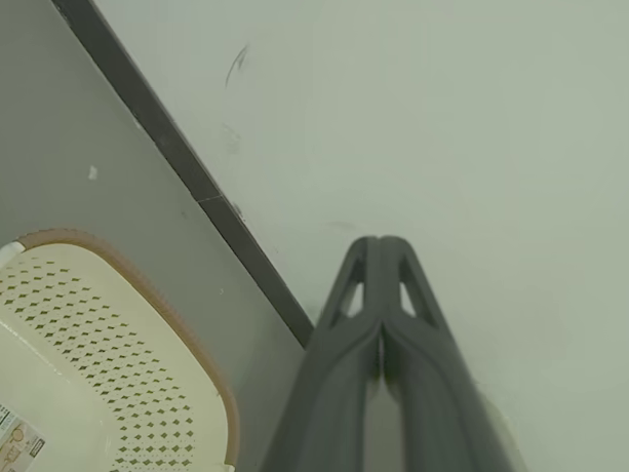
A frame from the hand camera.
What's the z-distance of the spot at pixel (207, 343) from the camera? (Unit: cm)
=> 71.8 centimeters
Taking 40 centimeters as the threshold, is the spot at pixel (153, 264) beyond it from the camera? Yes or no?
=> Yes
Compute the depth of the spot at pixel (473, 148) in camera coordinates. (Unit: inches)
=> 22.2 inches
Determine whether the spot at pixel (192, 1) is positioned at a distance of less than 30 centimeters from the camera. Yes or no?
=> No
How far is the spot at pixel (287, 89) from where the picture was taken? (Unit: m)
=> 0.581 meters
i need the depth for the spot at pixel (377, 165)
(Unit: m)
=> 0.620 meters
